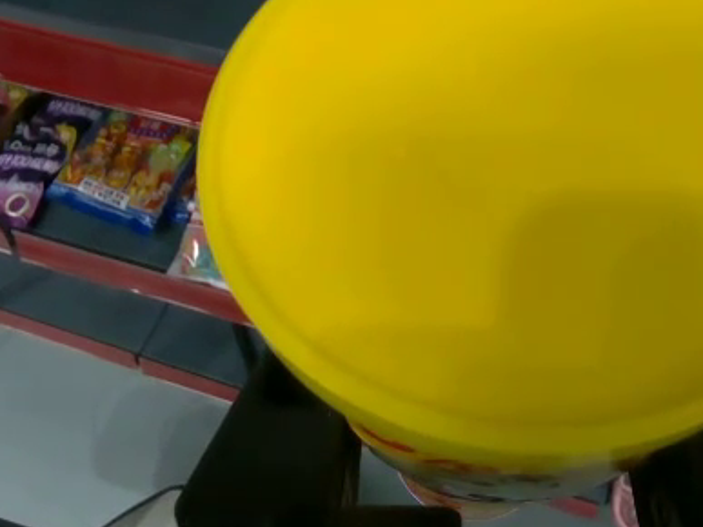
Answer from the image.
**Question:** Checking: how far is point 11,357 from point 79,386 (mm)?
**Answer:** 168 mm

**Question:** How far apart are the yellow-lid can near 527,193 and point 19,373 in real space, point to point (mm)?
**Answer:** 1451 mm

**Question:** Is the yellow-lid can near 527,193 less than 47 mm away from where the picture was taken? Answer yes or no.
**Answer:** no

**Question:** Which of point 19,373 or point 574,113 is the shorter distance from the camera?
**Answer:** point 574,113

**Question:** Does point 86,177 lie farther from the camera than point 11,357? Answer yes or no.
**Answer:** no

